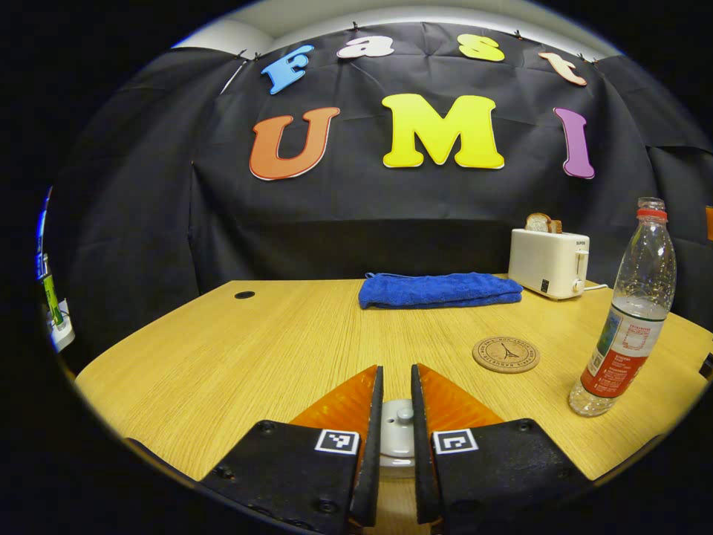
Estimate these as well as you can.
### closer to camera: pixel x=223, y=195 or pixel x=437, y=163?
Pixel x=437, y=163

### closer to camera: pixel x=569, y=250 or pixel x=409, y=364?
Pixel x=409, y=364

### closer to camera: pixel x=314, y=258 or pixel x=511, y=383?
Pixel x=511, y=383

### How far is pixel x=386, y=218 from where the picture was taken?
Approx. 59.9 centimeters

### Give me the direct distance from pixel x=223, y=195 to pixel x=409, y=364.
Approx. 76.4 centimeters

